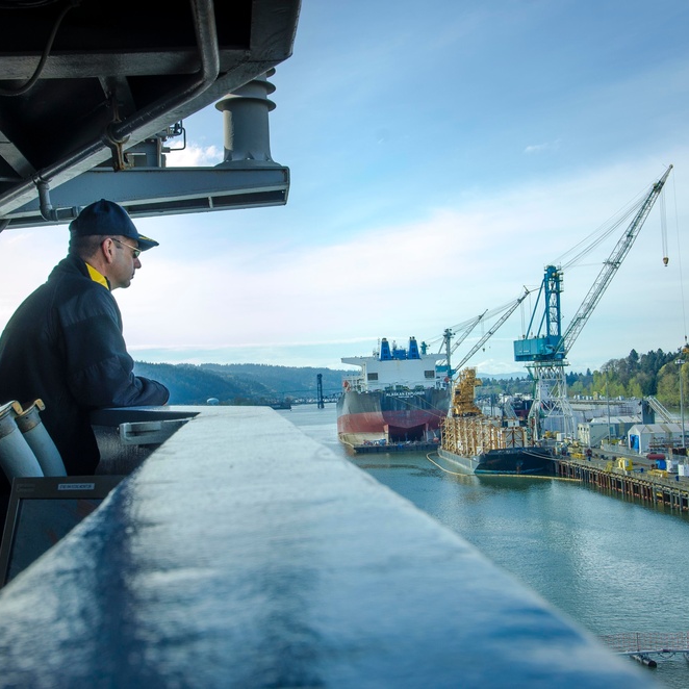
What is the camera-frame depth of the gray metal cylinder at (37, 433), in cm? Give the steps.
Edge pixels: (35, 400), (61, 477)
Actual span parallel to the image plane ≈ 25.3 cm
Apparent span = √((61 − 35)² + (477 − 400)²) = 81 px
Focal length ≈ 730 px
Depth = focal length × actual span / apparent span = 730 × 25.3 / 81 = 228.0 cm
